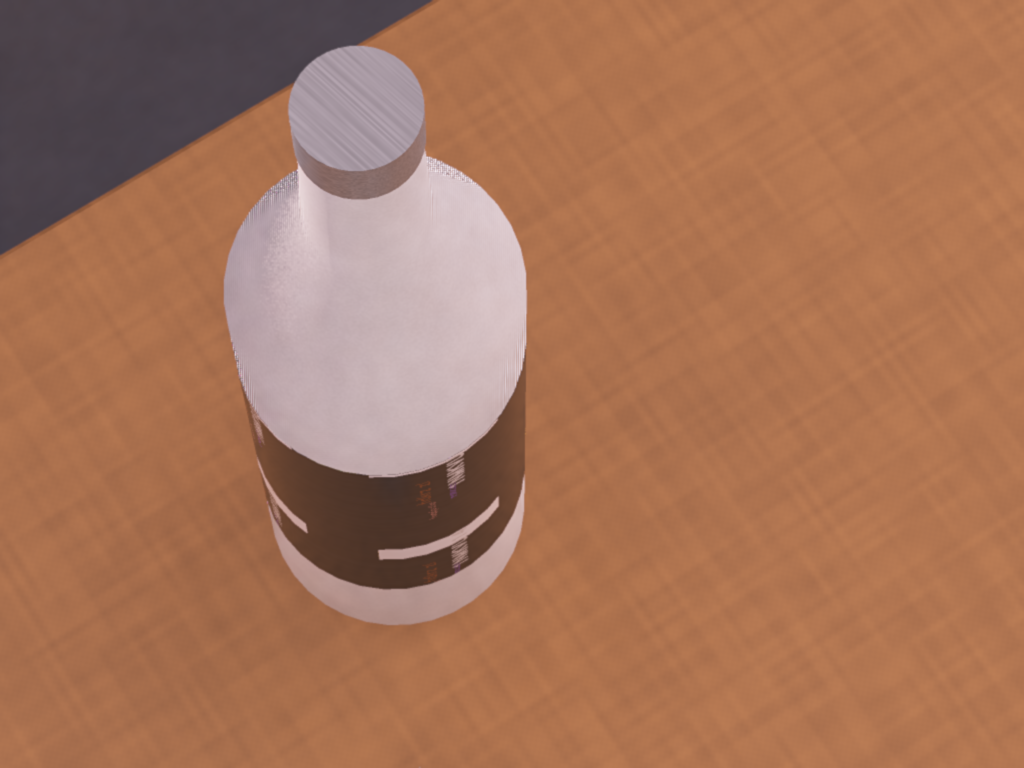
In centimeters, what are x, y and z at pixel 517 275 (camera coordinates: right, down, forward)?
(0.1, -2.7, 89.8)

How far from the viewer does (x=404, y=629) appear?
106.6 cm

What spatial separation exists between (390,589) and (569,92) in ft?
0.602

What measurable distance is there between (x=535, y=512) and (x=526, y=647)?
0.137 ft

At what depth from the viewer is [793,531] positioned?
107.6 centimetres

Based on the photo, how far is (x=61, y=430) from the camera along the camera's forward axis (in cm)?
108.6

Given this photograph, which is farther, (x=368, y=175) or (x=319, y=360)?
(x=319, y=360)

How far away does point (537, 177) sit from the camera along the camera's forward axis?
3.650ft

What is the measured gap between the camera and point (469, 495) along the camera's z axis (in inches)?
38.09

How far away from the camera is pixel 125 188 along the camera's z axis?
3.646ft

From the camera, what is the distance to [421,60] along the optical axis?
1125 mm

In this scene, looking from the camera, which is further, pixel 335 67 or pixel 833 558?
pixel 833 558

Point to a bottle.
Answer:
(381, 353)

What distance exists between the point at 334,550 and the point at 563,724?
0.330 ft

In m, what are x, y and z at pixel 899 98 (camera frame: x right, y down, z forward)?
(0.121, -0.089, 1.121)

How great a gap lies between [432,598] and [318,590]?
0.120ft

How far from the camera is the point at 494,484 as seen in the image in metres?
0.980
